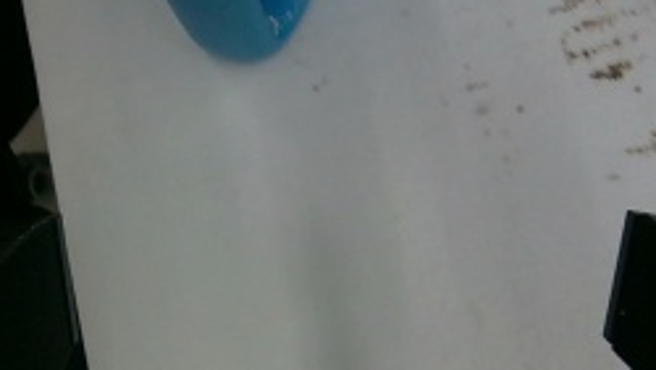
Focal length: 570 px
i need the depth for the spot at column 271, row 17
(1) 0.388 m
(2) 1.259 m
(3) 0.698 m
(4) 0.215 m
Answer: 4
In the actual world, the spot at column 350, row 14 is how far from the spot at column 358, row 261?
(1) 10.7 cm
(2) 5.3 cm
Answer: 1
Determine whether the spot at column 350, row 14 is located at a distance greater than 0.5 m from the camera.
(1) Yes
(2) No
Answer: 2
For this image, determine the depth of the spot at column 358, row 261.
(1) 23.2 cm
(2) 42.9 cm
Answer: 1
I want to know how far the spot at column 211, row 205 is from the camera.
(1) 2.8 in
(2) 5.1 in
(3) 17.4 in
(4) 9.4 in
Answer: 4
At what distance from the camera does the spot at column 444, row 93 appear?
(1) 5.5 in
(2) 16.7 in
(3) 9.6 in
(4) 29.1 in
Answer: 3
